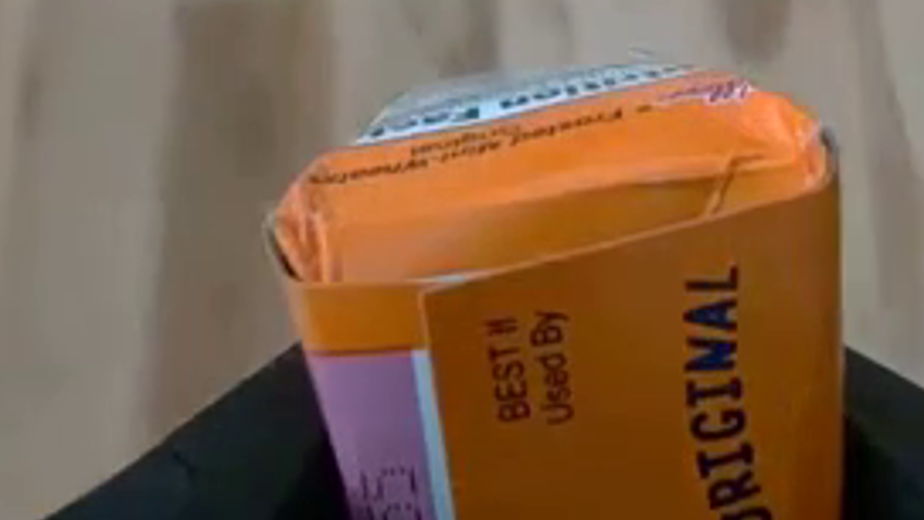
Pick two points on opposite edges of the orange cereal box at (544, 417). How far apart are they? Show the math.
Actual span ≈ 3.5 cm
Edge pixels: (329, 419), (842, 415)
Span in the image = √((842 − 329)² + (419 − 415)²) = 513 px
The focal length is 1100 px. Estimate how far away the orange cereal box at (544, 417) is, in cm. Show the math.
Depth = focal length × actual span ÷ span in the image = 1100 × 3.5 ÷ 513 = 7.5 cm
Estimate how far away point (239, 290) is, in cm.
27.5
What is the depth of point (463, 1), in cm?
29.2
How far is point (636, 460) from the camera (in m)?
0.072
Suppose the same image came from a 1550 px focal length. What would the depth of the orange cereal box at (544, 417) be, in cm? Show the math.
Depth = focal length × actual span ÷ span in the image = 1550 × 3.5 ÷ 513 = 10.6 cm
